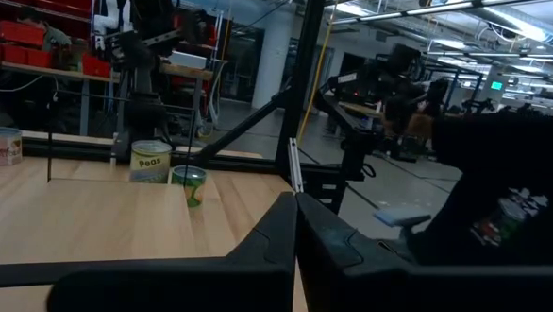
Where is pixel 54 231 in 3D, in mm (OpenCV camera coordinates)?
(-262, 88, 352)

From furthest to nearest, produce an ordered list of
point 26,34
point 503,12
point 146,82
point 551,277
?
point 503,12, point 26,34, point 146,82, point 551,277

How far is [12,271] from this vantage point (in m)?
0.293

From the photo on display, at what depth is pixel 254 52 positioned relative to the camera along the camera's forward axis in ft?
16.773

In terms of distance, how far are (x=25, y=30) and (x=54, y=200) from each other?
2.944m

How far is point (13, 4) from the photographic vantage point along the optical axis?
96.98 inches

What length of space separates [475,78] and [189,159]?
5.539m

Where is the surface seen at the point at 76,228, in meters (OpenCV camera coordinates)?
(-0.246, 0.089, 0.368)

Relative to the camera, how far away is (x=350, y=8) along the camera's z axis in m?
5.062

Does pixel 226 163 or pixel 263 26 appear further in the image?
pixel 263 26

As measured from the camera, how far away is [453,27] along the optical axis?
16.155 ft

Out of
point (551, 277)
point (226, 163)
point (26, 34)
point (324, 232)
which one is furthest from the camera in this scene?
point (26, 34)

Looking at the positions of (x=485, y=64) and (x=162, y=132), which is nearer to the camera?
(x=162, y=132)

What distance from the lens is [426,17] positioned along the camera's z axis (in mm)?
4944

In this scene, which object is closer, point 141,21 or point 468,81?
point 141,21

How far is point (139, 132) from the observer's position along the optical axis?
0.682 meters

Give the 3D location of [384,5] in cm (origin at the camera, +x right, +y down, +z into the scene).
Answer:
(175.2, -244.5, 496.7)

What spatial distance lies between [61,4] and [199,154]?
9.219 feet

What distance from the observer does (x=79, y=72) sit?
277.0 centimetres

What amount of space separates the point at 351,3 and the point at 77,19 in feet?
13.265

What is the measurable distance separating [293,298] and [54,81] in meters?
3.490

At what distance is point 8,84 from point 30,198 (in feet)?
10.595

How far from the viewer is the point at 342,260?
62mm
